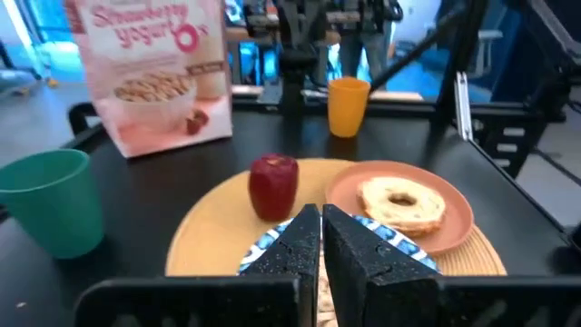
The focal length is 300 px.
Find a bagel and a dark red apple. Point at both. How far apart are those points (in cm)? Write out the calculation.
Bagel: at (402, 203), depth ≈ 40.1 cm
Dark red apple: at (273, 182), depth ≈ 33.7 cm
Difference in the image plane ≈ 17.5 cm
Depth difference = 40.1 - 33.7 = 6.4 cm
Straight-line distance = √(difference in the image plane² + depth difference²) = √(17.5² + 6.4²) = 18.6 cm
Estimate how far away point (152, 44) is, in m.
0.448
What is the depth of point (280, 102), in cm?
70.4
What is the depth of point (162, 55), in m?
0.464
